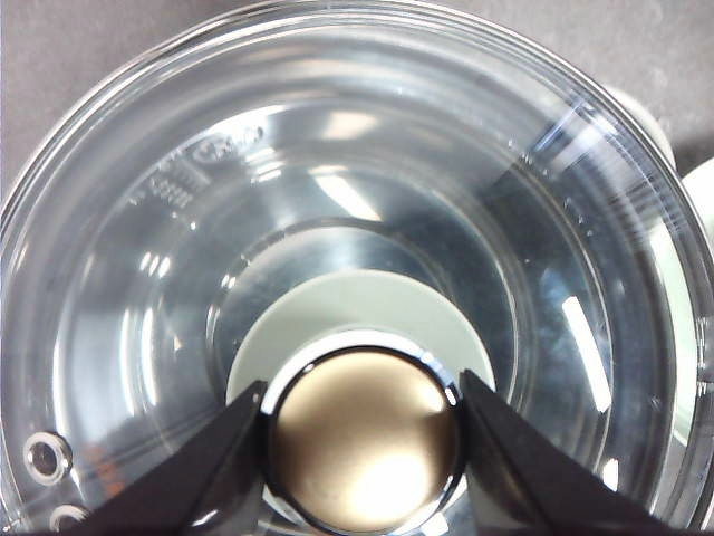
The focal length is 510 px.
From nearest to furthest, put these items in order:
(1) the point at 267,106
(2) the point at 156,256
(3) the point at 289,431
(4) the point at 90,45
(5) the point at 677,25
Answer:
1. (3) the point at 289,431
2. (1) the point at 267,106
3. (2) the point at 156,256
4. (4) the point at 90,45
5. (5) the point at 677,25

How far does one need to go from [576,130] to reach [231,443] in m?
0.151

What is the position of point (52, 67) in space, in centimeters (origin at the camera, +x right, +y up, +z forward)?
(-19.0, 11.9, 30.2)

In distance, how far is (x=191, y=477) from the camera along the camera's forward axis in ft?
0.261

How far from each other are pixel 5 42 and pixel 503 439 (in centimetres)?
36.2

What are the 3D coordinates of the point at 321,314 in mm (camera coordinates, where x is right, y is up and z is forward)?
(-13, -12, 128)

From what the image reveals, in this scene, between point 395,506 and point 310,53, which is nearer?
point 395,506

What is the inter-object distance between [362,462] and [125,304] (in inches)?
5.93

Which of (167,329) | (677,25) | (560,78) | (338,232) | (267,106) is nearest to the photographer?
(560,78)

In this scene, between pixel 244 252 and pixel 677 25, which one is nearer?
pixel 244 252

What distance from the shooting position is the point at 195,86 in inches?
6.75

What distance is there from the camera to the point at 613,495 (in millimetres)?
71

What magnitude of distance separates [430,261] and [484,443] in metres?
0.187

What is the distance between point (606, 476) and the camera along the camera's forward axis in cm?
19.1

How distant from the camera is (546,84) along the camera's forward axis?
0.169m

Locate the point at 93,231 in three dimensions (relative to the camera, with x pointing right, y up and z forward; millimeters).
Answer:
(-101, 13, 185)

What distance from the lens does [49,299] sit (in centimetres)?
17.7

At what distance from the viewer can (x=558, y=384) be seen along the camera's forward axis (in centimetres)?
23.6

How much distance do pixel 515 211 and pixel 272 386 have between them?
159 millimetres

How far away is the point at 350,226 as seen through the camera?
0.891 ft

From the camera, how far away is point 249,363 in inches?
5.15

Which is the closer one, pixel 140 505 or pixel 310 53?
pixel 140 505

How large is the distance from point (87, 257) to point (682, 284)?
21.1 centimetres
